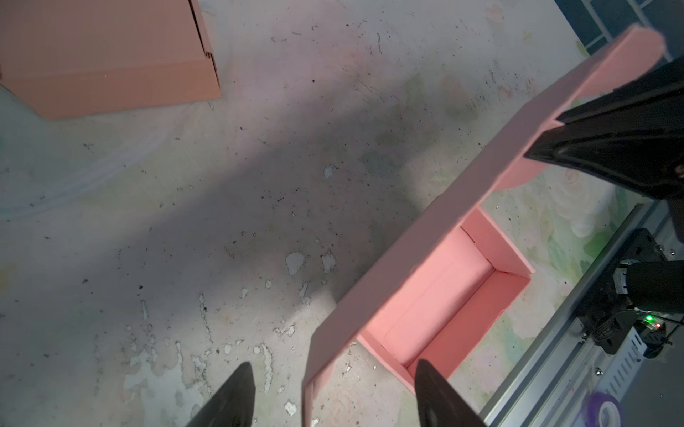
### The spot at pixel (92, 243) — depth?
The depth at the spot at pixel (92, 243) is 208mm.

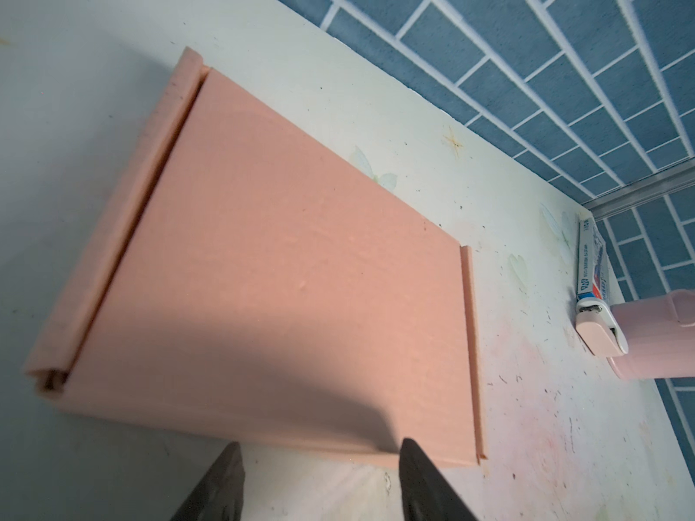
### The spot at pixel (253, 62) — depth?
The depth at the spot at pixel (253, 62) is 179mm.

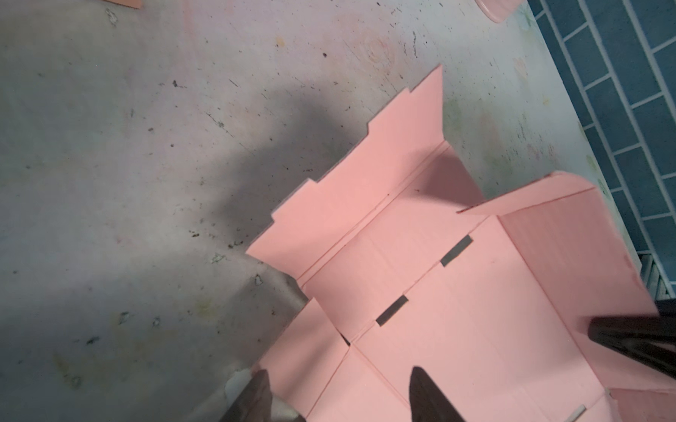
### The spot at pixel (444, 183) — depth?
The depth at the spot at pixel (444, 183) is 133mm.

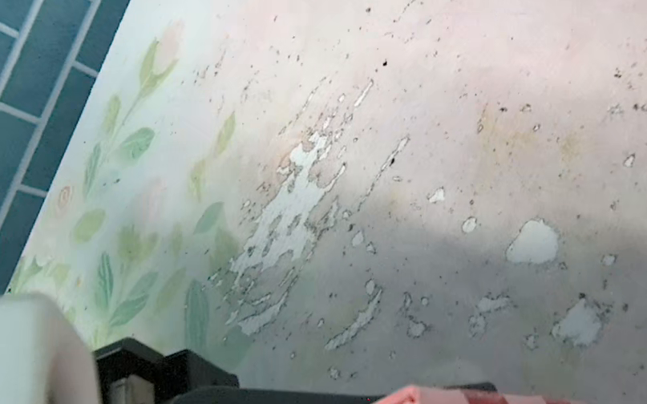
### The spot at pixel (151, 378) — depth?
The depth at the spot at pixel (151, 378) is 170mm.

